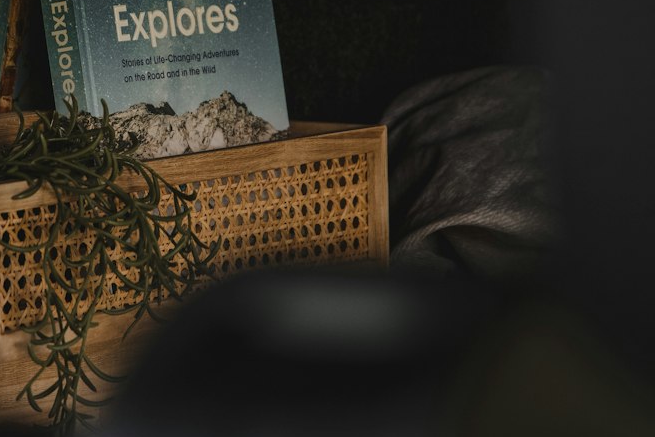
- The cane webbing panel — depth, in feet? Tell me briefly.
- 8.4 feet or so.
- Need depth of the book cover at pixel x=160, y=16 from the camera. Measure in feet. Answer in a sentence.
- I'd say 8.5 feet.
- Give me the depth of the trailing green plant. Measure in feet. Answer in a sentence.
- It's about 7.9 feet away.
